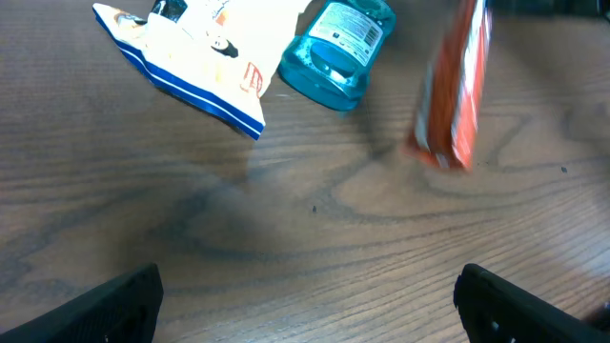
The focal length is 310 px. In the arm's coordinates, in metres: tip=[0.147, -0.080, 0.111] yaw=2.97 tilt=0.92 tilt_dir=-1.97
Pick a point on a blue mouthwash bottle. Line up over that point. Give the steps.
Blue mouthwash bottle: at (329, 56)
Spot straight below the gripper: (252, 299)
Gap right in the image ≈ 0.045 m
Gap up in the image ≈ 0.187 m
Image right, in the arm's axes = (cos(yaw), sin(yaw)) = (cos(2.97), sin(2.97)) = (-0.985, 0.171)
Image up, in the arm's axes = (-sin(yaw), cos(yaw)) = (-0.171, -0.985)
Move = gap right · image right + gap up · image up = 0.045 · (-0.985, 0.171) + 0.187 · (-0.171, -0.985) = (-0.076, -0.176) m
Goal = tip + move = (0.147, -0.080) + (-0.076, -0.176) = (0.071, -0.256) m
Length of the move = √((-0.076)² + (-0.176)²) = 0.192 m
Lined up before the move (within 0.02 m)? 0.192 ≥ 0.02, so no
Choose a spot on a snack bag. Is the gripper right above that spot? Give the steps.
Snack bag: at (206, 46)
Spot straight below the gripper: (252, 299)
Gap right in the image ≈ -0.050 m
Gap up in the image ≈ 0.152 m
Image right, in the arm's axes = (cos(yaw), sin(yaw)) = (cos(2.97), sin(2.97)) = (-0.985, 0.171)
Image up, in the arm's axes = (-sin(yaw), cos(yaw)) = (-0.171, -0.985)
Move = gap right · image right + gap up · image up = -0.050 · (-0.985, 0.171) + 0.152 · (-0.171, -0.985) = (0.023, -0.158) m
Goal = tip + move = (0.147, -0.080) + (0.023, -0.158) = (0.170, -0.238) m
Length of the move = √(0.023² + (-0.158)²) = 0.160 m
Lined up (within 0.02 m)? 0.160 ≥ 0.02, so no
